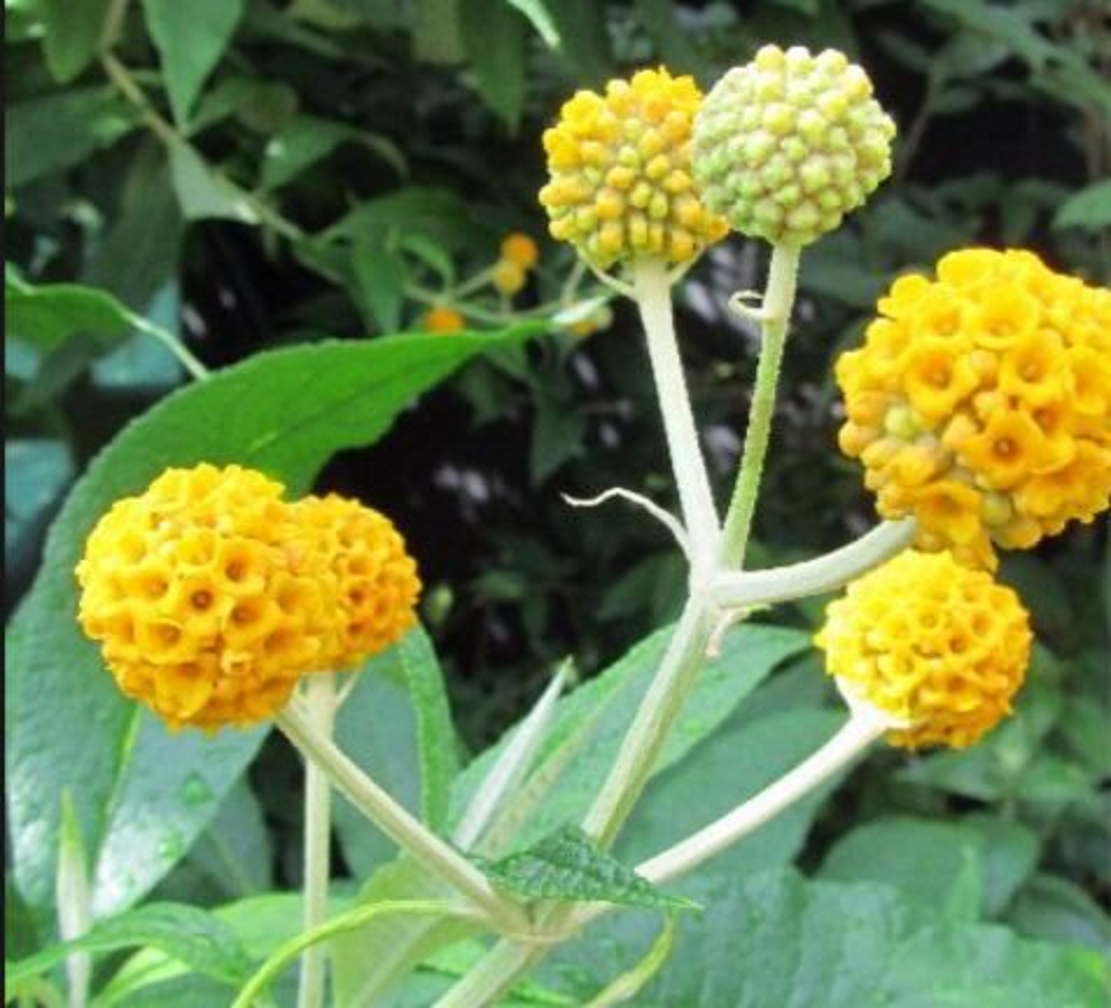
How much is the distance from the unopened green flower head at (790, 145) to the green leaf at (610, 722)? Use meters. ~0.091 meters.
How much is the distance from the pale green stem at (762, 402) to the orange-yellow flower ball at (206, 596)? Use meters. ~0.045 meters.
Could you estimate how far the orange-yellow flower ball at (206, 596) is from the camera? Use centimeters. ~25.4 centimeters.
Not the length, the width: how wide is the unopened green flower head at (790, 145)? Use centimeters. ~1.6 centimeters.
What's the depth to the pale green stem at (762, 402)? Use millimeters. ~255 millimeters.
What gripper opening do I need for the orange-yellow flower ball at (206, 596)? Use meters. ~0.020 meters.
